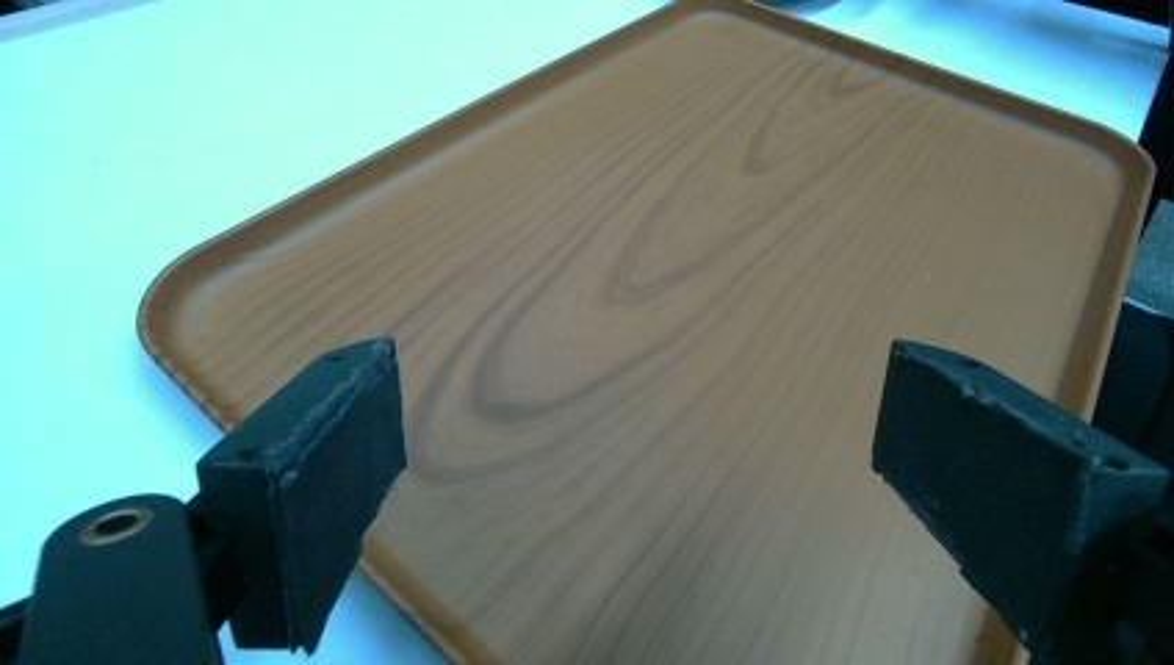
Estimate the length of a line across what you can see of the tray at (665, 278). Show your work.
Real size ≈ 33.3 cm
Edges: (142, 332), (1108, 332)
Apparent size = 1108 - 142 = 966 px
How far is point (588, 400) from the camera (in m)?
0.196
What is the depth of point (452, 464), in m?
0.179
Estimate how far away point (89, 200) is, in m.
0.247
